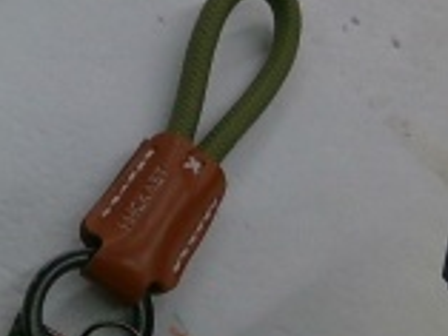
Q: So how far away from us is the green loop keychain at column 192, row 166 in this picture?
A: Approximately 145 millimeters.
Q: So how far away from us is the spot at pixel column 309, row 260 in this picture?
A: Approximately 159 millimeters.
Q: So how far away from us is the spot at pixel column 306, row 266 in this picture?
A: Approximately 158 millimeters.
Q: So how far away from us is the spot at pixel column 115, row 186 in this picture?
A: Approximately 139 millimeters.
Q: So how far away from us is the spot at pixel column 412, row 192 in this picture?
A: Approximately 179 millimeters.
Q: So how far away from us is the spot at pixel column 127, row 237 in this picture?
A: Approximately 131 millimeters.
